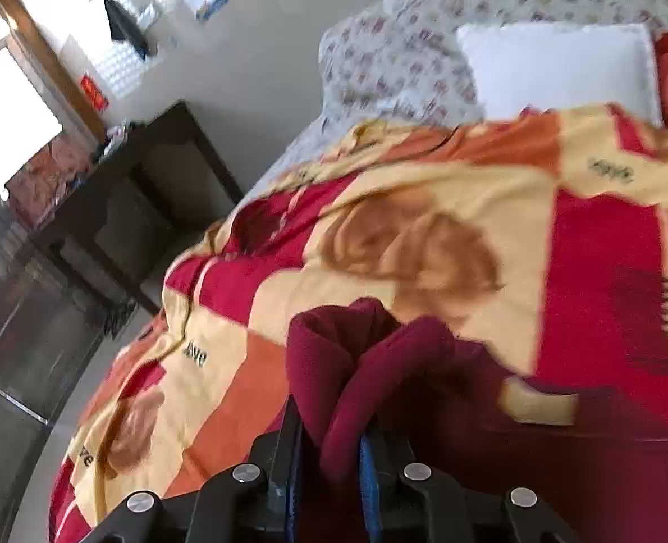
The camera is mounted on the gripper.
- From this vantage point, how far off is point (199, 170) (m)?
- Somewhere near 1.766 m.
- For this image, is the camera closer to point (425, 137) or not, when compared with point (568, 443)?
- no
- Please determine how far apart point (425, 137) and point (169, 430) are. [m]
- Best guess: 0.493 m.
